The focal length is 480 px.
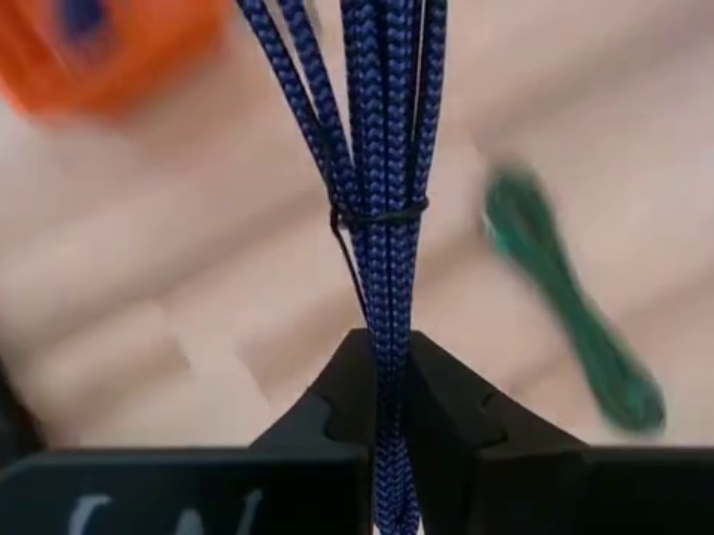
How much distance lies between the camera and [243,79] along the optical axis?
28.3 cm

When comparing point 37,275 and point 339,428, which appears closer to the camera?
point 339,428

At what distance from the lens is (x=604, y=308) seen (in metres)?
0.28

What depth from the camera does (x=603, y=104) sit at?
0.28m

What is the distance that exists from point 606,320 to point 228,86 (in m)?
0.26

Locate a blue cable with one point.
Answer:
(378,177)

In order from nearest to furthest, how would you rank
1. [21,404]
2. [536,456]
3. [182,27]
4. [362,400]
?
[536,456], [362,400], [182,27], [21,404]

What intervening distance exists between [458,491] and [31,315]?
0.30 meters

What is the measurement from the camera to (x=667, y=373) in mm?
277

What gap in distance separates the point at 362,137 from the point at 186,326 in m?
0.23

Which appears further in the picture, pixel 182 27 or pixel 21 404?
pixel 21 404

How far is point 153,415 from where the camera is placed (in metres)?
0.28

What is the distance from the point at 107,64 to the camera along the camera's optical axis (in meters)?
0.22

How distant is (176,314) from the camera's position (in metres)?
0.28

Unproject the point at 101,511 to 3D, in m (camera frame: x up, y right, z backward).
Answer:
(-0.019, -0.020, -0.036)

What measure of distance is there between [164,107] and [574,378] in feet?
0.94

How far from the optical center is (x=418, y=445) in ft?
0.28

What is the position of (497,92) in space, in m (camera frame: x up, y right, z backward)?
(0.102, 0.081, -0.282)
